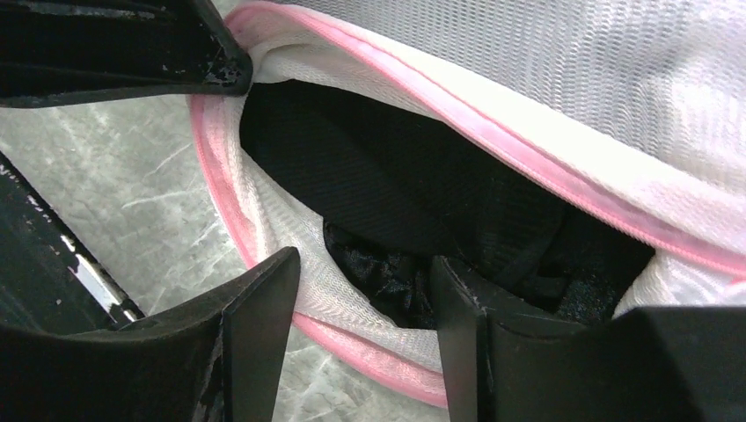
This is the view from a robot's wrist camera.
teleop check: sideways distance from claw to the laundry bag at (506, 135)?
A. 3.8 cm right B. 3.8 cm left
A
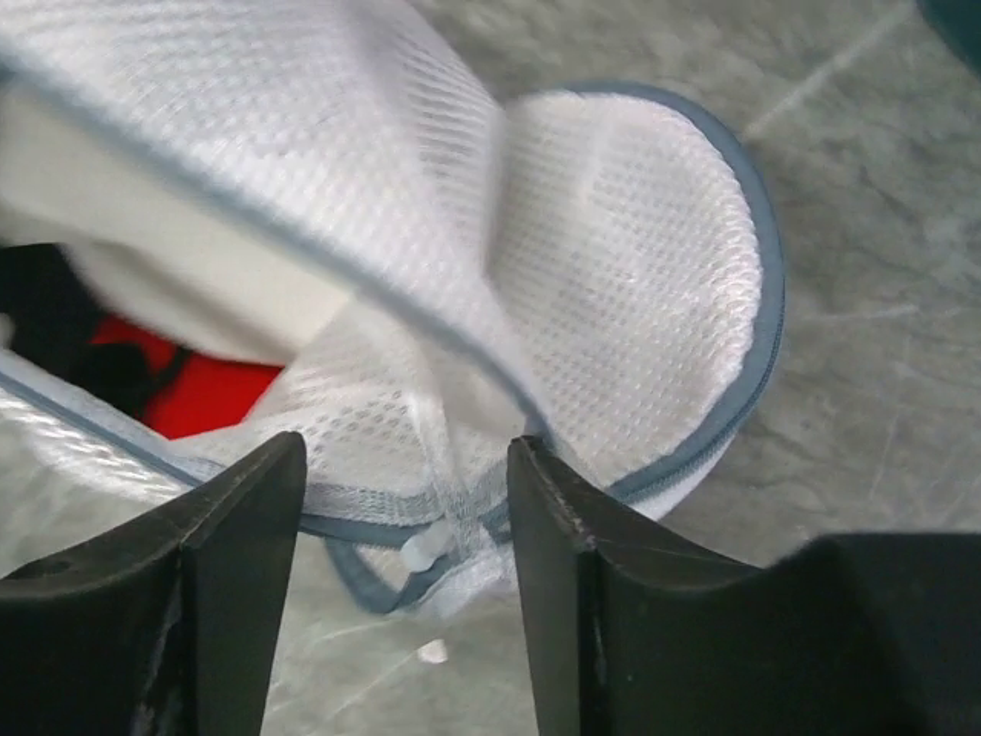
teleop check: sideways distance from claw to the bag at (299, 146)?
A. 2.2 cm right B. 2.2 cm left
B
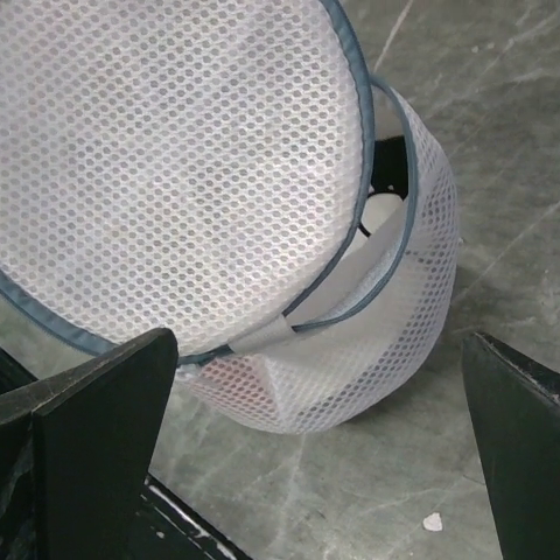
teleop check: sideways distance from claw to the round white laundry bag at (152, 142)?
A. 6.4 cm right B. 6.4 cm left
B
